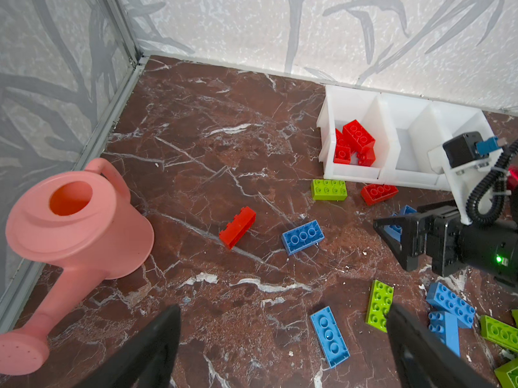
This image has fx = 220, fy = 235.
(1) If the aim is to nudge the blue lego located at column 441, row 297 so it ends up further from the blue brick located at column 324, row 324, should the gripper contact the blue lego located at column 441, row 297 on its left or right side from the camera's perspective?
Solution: left
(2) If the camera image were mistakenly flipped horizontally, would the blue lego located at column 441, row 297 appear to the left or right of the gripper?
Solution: left
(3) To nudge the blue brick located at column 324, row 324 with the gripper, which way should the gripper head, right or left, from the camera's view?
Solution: right
